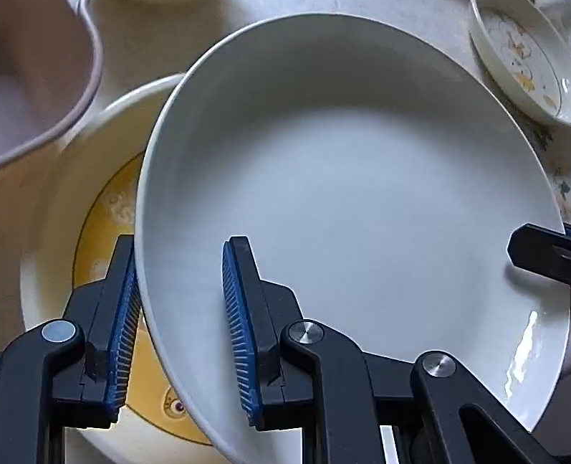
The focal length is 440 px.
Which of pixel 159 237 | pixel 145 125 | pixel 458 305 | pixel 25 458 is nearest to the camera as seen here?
pixel 25 458

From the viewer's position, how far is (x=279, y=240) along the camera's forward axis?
14.1 cm

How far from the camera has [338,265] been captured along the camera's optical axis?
0.149m

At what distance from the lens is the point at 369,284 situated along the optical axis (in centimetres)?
15.3

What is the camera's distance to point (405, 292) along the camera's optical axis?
15.9 cm

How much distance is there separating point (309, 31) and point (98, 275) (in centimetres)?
13.4

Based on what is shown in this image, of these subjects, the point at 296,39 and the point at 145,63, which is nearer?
the point at 296,39

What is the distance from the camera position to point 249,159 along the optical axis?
0.467ft

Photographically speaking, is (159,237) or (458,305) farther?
(458,305)

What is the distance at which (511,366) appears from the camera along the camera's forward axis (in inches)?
5.94

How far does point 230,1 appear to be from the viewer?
0.258 meters

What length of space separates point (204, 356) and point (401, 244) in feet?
0.283

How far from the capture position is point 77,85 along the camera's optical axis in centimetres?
15.7

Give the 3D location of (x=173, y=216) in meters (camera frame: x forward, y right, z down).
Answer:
(0.123, -0.032, -0.004)

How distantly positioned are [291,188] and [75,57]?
0.107 meters

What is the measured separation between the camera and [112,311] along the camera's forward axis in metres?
0.084

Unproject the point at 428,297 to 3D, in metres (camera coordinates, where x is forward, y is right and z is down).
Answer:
(0.163, 0.055, 0.027)

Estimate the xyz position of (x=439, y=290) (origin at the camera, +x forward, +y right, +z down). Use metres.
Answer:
(0.166, 0.061, 0.025)

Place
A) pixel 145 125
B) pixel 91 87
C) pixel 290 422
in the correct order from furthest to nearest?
pixel 145 125 → pixel 91 87 → pixel 290 422

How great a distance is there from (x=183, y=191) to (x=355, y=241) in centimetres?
6.3

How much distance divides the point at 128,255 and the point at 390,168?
108 millimetres

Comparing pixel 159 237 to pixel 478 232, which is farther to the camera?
pixel 478 232

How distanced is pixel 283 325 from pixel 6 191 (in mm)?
160
